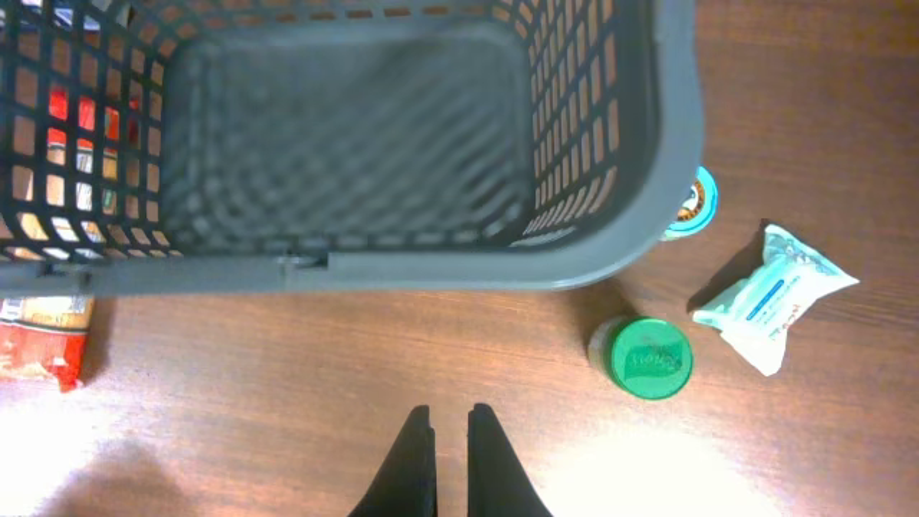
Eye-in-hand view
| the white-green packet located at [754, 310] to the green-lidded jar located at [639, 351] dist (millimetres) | 137 |
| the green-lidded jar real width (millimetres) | 83 |
